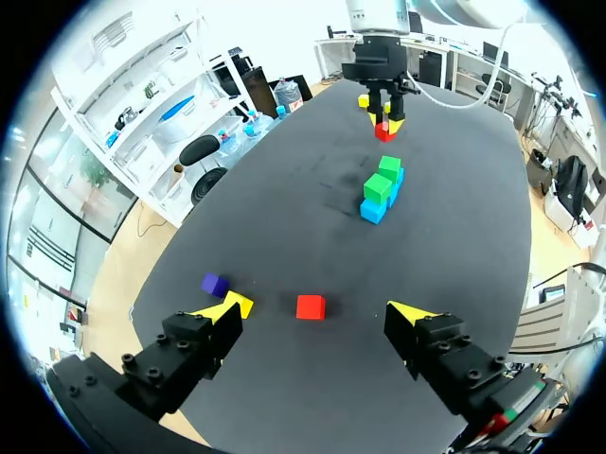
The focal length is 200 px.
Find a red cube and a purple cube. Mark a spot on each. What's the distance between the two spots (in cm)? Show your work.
Red cube: pixel (310, 305), depth ~ 23.2 cm
Purple cube: pixel (213, 284), depth ~ 27.8 cm
Gap in the image plane ~ 15.2 cm
Depth gap = 27.8 - 23.2 = 4.6 cm
Straight-line distance = sqrt(gap in the image plane**2 + depth gap**2) = sqrt(15.2**2 + 4.6**2) = 15.9 cm
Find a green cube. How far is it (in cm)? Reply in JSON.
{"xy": [377, 186], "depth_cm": 25.8}
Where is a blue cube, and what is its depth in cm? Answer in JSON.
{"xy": [373, 212], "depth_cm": 27.7}
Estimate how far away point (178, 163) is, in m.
1.26
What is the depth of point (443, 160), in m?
0.33
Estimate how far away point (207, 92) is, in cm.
134.8
